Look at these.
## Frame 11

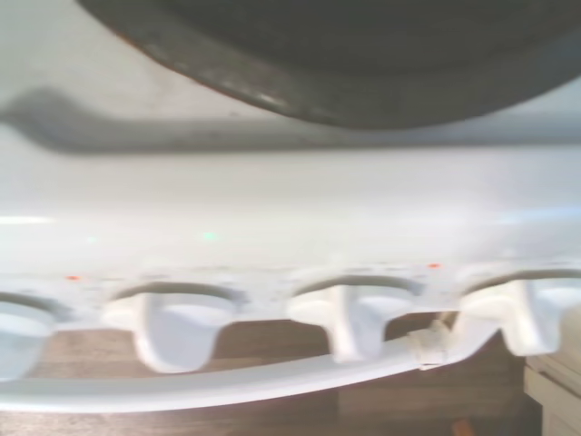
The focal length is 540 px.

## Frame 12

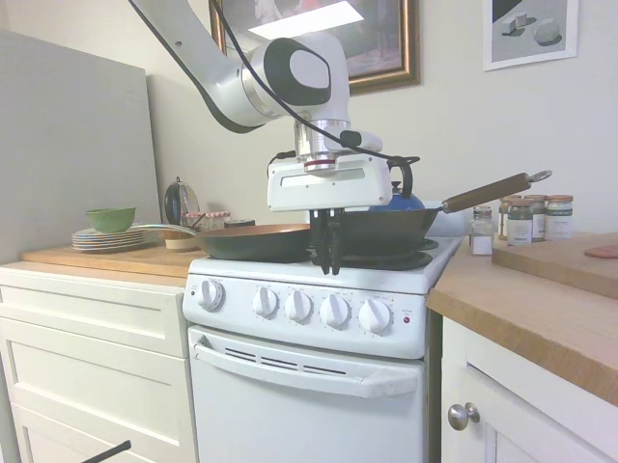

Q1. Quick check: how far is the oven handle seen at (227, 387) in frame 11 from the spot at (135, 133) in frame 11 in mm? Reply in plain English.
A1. The oven handle seen at (227, 387) in frame 11 and the spot at (135, 133) in frame 11 sit about 184 mm from each other.

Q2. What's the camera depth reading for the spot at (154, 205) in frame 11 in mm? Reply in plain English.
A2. The z-distance from the camera to the spot at (154, 205) in frame 11 is 150 mm.

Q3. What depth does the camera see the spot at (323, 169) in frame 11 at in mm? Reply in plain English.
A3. The camera sees the spot at (323, 169) in frame 11 at a depth of 151 mm.

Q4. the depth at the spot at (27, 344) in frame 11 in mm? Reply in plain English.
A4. Seen from the camera, the spot at (27, 344) in frame 11 lies at a depth of 214 mm.

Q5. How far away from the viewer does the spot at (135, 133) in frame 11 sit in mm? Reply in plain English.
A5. The distance from the camera to the spot at (135, 133) in frame 11 comes out to 161 mm.

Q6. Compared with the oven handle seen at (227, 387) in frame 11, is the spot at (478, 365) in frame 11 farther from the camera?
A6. yes

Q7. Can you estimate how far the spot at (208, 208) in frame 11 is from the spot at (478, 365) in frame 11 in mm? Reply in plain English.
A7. The distance separating the spot at (478, 365) in frame 11 and the spot at (208, 208) in frame 11 is roughly 1097 mm.

